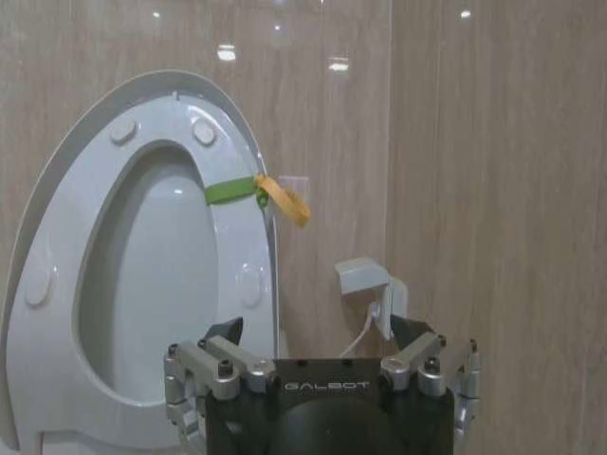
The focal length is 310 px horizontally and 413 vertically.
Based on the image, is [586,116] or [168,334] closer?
[586,116]

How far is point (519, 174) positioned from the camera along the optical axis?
0.382 meters

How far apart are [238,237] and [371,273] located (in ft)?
1.070

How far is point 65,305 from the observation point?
421 mm

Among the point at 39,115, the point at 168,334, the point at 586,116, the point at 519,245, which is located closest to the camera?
the point at 586,116

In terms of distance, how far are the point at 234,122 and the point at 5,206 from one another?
0.636 meters

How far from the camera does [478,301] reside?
1.481 feet

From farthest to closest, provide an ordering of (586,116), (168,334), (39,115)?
(39,115) → (168,334) → (586,116)

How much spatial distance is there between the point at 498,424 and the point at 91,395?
1.771ft

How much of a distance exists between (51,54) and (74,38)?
6.1 centimetres

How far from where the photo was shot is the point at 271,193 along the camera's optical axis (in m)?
0.447

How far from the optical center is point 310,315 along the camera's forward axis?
0.774 metres

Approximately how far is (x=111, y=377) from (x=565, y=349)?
58.9 cm

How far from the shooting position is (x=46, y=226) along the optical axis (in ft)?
1.469

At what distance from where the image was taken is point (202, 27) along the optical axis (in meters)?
0.769

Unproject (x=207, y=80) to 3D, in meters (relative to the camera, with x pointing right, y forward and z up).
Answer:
(-0.175, 0.534, 0.201)

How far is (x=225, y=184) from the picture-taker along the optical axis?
18.55 inches

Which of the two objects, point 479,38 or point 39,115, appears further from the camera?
point 39,115

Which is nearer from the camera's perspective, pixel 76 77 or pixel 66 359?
pixel 66 359

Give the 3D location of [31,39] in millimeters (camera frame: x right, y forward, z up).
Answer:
(-666, 733, 352)

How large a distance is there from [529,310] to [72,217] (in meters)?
0.629

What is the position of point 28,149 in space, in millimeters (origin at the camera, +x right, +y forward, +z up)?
(-671, 730, 153)

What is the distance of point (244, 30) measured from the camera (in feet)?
2.547
